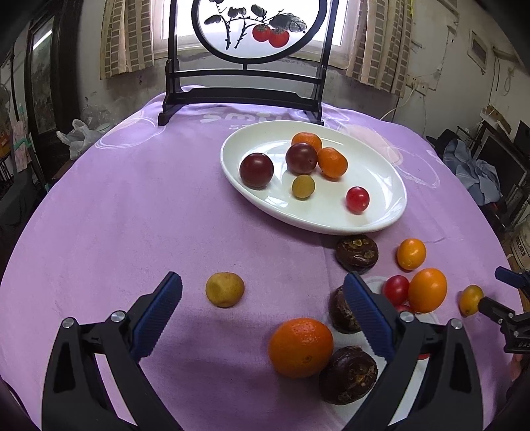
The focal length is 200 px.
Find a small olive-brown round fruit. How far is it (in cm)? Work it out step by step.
Pixel: (225, 287)
Edge pixels: (205, 289), (244, 289)
Size in pixels = 244 - 205 = 39 px
Actual size ≈ 2.8 cm
Depth = focal length · actual size / size in pixels = 200 · 2.8 / 39 = 14.4 cm
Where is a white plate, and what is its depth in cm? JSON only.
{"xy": [324, 213], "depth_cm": 21.8}
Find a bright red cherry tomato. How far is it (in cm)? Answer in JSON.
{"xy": [357, 198], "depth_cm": 20.9}
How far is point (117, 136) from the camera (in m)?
0.303
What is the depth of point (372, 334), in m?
0.070
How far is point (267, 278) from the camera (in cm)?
16.7
